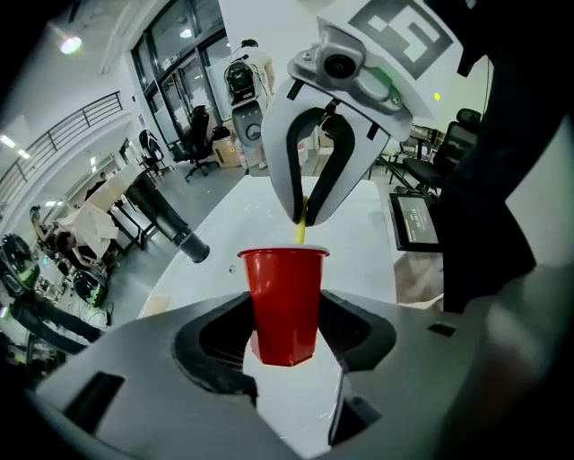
What depth does the camera see point (285,104) at?
Answer:
Approx. 7.6 cm
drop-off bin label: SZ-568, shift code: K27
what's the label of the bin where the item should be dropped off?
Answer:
SZ-568
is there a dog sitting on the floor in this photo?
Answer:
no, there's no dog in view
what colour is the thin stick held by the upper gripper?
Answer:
the thin stick is yellow.
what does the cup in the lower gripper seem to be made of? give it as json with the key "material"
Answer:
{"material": "plastic"}
